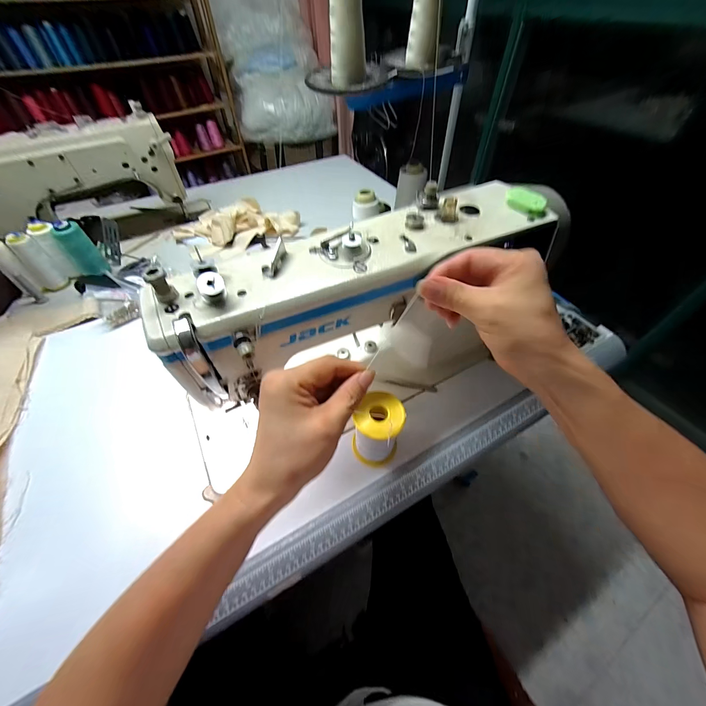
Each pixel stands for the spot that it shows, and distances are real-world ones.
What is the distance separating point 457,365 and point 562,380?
0.820 feet

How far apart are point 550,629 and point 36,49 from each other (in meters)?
2.423

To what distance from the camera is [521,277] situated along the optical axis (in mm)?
222

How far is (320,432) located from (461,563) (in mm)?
1044

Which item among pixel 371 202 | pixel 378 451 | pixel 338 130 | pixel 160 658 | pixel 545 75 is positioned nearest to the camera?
pixel 160 658

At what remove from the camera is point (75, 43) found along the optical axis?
3.402ft

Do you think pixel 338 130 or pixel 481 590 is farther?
pixel 338 130

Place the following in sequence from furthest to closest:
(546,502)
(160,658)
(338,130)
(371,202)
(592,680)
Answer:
(338,130), (546,502), (592,680), (371,202), (160,658)

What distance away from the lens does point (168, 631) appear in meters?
0.201

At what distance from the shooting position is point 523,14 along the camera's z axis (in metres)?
0.917

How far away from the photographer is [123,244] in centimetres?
70.5

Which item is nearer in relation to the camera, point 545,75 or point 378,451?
point 378,451

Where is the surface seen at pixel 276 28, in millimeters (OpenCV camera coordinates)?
(-317, -1338, 1233)

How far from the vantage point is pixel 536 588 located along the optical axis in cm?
87.9

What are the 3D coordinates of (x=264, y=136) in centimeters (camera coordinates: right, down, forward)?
(-39.8, -96.9, 134.0)

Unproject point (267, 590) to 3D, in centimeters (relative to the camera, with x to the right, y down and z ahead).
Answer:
(-9.6, 26.3, 33.3)

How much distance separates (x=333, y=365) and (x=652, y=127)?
200.7cm

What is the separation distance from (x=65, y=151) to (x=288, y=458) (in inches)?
30.50

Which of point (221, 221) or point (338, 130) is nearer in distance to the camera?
point (221, 221)

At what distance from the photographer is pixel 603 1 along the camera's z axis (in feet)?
2.637

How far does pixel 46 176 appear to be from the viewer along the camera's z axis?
0.584 metres

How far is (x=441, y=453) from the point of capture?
1.328 feet

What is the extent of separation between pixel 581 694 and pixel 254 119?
88.77 inches
